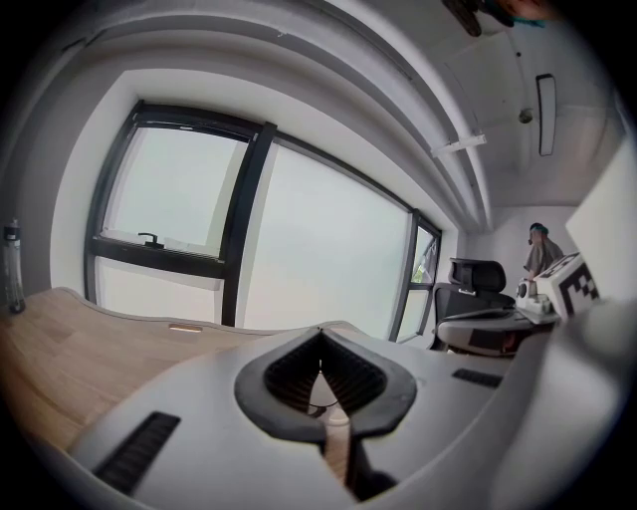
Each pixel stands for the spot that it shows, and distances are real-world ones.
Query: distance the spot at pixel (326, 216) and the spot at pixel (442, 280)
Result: ~2.04 m
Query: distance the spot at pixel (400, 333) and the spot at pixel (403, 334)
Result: ~0.10 m
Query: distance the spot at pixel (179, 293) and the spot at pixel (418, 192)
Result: ~1.97 m
